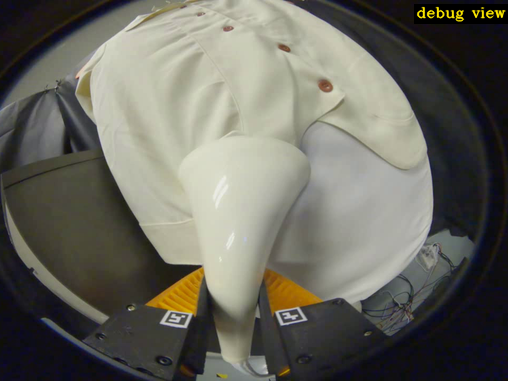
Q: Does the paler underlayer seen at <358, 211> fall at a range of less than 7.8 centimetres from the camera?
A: No
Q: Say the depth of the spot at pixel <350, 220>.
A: 15.5 centimetres
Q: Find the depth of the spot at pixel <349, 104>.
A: 12.3 centimetres
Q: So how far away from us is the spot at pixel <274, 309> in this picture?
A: 7.3 centimetres
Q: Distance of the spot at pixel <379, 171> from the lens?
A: 14.0 centimetres
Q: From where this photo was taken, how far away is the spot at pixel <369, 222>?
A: 15.3 centimetres
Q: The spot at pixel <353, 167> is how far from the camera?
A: 14.4 centimetres
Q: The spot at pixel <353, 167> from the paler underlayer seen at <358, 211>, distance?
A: 5.1 centimetres
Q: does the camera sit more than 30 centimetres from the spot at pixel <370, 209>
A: No
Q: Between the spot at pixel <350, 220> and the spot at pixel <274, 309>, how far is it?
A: 12.5 centimetres
